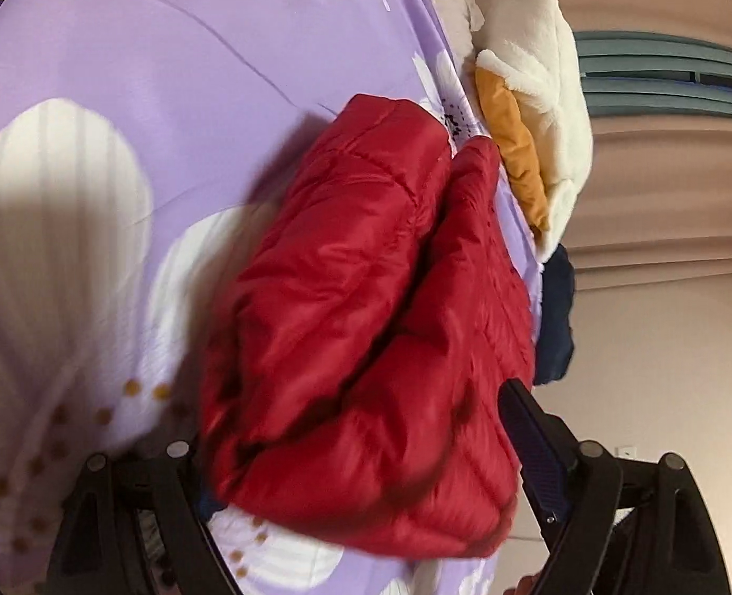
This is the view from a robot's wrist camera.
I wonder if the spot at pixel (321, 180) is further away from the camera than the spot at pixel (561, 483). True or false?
True
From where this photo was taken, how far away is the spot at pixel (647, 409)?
Measured from the camera, the spot at pixel (647, 409) is 0.988 metres away.
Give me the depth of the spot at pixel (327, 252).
The depth of the spot at pixel (327, 252) is 0.102 metres.
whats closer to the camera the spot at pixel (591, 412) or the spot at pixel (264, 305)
Between the spot at pixel (264, 305) and the spot at pixel (591, 412), the nearer to the camera turns out to be the spot at pixel (264, 305).
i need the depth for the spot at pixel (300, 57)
In camera coordinates, the spot at pixel (300, 57) has a depth of 0.164 metres.
